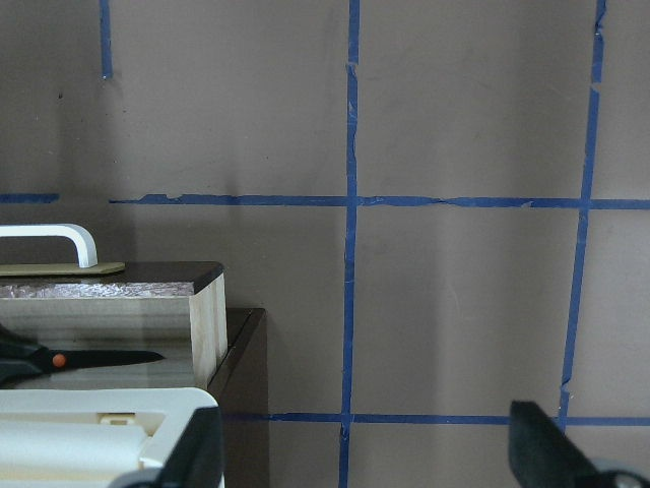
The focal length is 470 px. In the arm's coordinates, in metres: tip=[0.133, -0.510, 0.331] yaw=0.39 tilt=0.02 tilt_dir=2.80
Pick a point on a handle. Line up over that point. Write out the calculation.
Handle: at (75, 233)
Going straight down, the gripper lands at: (344, 268)
Offset right in the picture ≈ -0.212 m
Offset up in the picture ≈ 0.049 m
Picture right, in the arm's axes = (cos(yaw), sin(yaw)) = (cos(0.39), sin(0.39)) = (0.925, 0.380)
Picture up, in the arm's axes = (-sin(yaw), cos(yaw)) = (-0.380, 0.925)
Move = offset right × picture right + offset up × picture up = -0.212 × (0.925, 0.380) + 0.049 × (-0.380, 0.925) = (-0.215, -0.035) m
Target = tip + move = (0.133, -0.510) + (-0.215, -0.035) = (-0.082, -0.545) m
Length of the move = √((-0.215)² + (-0.035)²) = 0.218 m
Lined up before the move (within 0.02 m)? 0.218 ≥ 0.02, so no
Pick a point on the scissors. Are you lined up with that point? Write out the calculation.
Scissors: at (25, 358)
Going straight down, the gripper lands at: (344, 268)
Offset right in the picture ≈ -0.238 m
Offset up in the picture ≈ -0.040 m
Picture right, in the arm's axes = (cos(yaw), sin(yaw)) = (cos(0.39), sin(0.39)) = (0.925, 0.380)
Picture up, in the arm's axes = (-sin(yaw), cos(yaw)) = (-0.380, 0.925)
Move = offset right × picture right + offset up × picture up = -0.238 × (0.925, 0.380) + (-0.040) × (-0.380, 0.925) = (-0.205, -0.127) m
Target = tip + move = (0.133, -0.510) + (-0.205, -0.127) = (-0.072, -0.637) m
Length of the move = √((-0.205)² + (-0.127)²) = 0.241 m
Lined up (within 0.02 m)? 0.241 ≥ 0.02, so no
